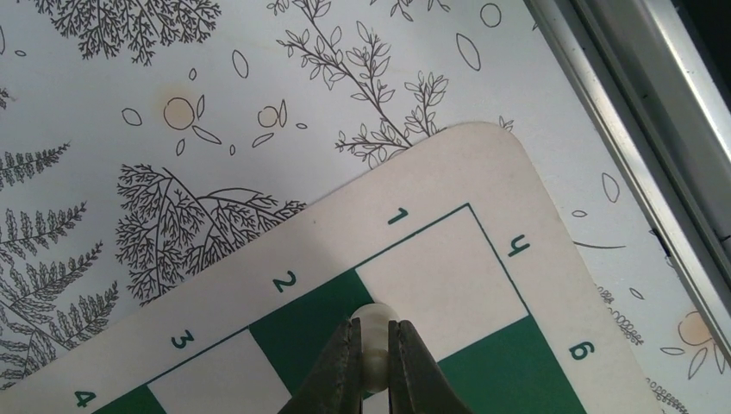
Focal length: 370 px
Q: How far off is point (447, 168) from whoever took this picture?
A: 10.5 centimetres.
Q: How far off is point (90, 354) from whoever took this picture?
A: 11.4 centimetres.
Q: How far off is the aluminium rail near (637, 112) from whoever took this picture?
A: 11.4 centimetres.
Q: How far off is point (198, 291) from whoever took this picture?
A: 11.1 centimetres.
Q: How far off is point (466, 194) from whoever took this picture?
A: 10.6 centimetres.
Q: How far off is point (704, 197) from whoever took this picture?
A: 11.3 centimetres.
